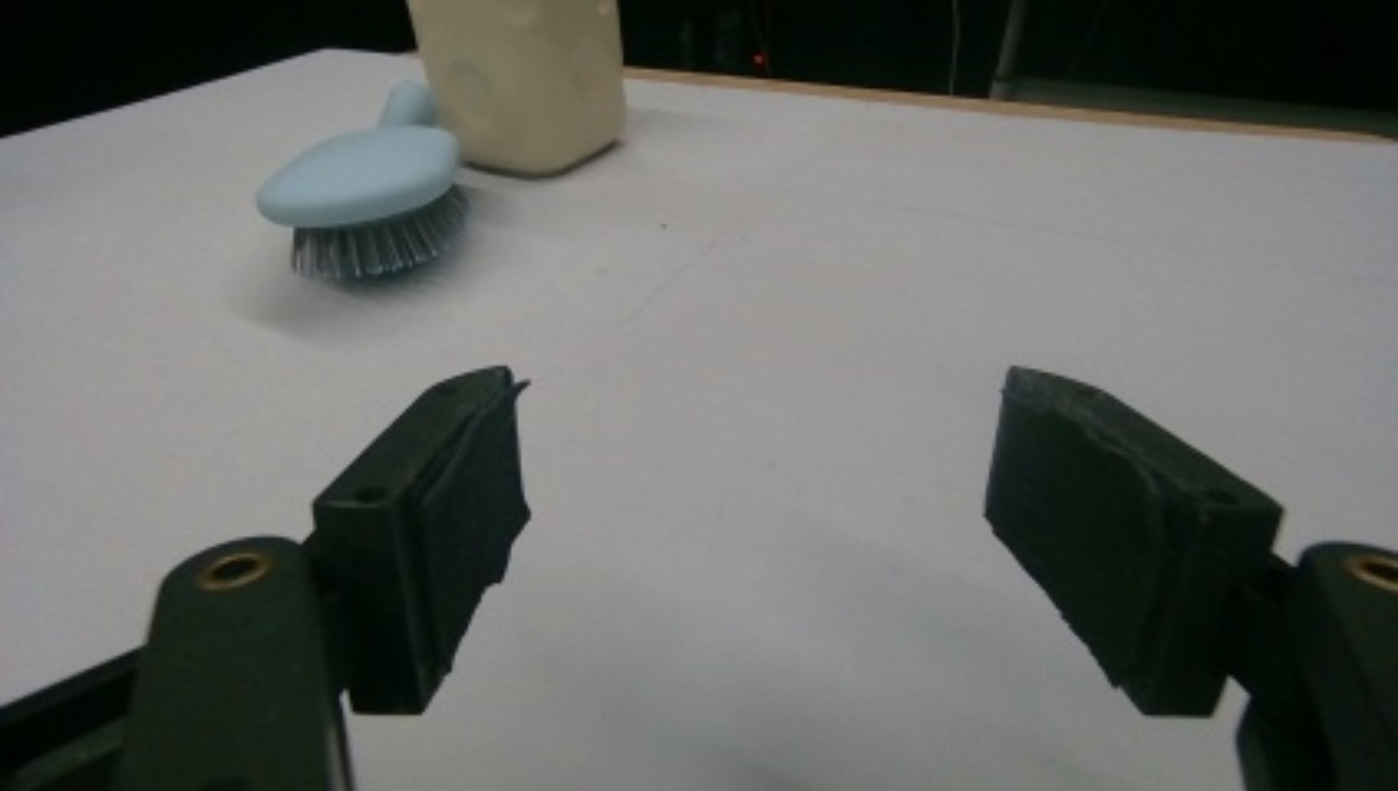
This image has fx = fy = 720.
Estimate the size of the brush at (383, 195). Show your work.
Physical span: about 7.9 cm
Edges: (292, 260), (456, 144)
Span in the image = sqrt((456 - 292)^2 + (260 - 144)^2) = 201 px
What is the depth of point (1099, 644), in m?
0.080
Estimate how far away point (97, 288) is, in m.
0.292
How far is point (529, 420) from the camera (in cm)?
21.2
